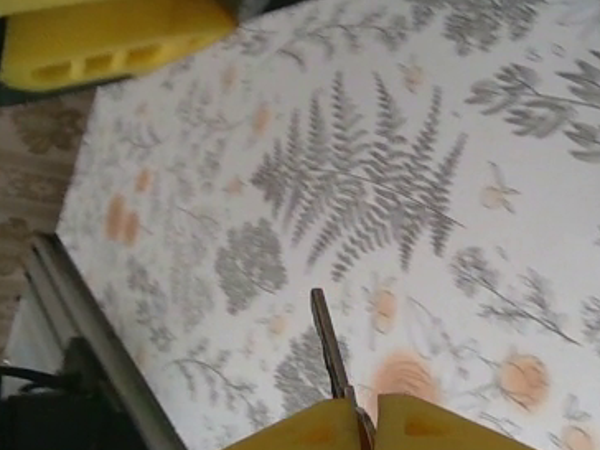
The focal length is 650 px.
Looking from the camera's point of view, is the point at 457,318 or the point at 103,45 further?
the point at 457,318

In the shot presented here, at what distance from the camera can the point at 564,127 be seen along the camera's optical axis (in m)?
0.213

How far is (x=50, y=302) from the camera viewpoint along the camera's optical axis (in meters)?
0.655

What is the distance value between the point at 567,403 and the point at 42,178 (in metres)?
0.648

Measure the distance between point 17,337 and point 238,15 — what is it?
2.130 feet

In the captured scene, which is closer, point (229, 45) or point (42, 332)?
point (229, 45)

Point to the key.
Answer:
(328, 342)

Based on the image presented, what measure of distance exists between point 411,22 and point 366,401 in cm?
16.8

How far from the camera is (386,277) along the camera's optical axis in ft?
0.902

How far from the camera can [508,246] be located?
225mm

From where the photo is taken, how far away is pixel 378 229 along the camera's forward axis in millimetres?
283

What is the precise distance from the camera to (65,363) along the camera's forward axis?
55.6 centimetres

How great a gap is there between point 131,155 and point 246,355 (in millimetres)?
254

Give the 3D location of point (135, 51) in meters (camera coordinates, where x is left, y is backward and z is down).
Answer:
(0.044, -0.174, -0.047)

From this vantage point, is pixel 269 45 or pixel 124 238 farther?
pixel 124 238

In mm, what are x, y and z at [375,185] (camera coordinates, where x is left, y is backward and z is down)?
(-34, -290, -18)

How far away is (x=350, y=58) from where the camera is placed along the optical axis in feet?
1.043

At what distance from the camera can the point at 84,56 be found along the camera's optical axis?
0.529 ft
